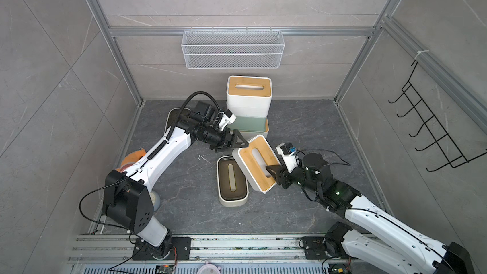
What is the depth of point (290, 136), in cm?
107.2
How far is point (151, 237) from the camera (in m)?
0.578
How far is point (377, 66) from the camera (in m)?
0.962
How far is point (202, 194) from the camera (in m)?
0.881
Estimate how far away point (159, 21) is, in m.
0.916
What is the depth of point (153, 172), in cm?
46.9
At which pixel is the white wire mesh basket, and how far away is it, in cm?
(211, 54), 100.8 cm
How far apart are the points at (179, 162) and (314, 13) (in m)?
0.889
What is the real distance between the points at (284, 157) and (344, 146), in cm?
53.1
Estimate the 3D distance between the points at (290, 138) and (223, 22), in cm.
63.8
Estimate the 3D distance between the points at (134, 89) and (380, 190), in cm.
133.7
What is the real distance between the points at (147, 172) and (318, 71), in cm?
99.4
